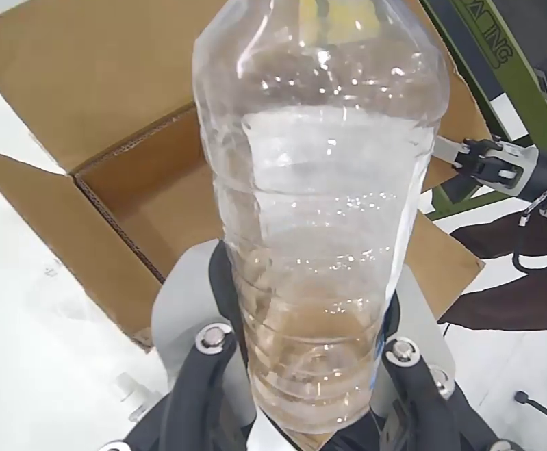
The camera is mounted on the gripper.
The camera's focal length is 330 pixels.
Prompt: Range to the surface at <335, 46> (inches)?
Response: 2.7 in

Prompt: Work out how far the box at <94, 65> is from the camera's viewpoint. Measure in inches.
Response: 12.1 in

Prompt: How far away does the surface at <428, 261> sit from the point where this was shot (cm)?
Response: 38.1 cm

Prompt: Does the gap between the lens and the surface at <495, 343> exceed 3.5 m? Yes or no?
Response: no

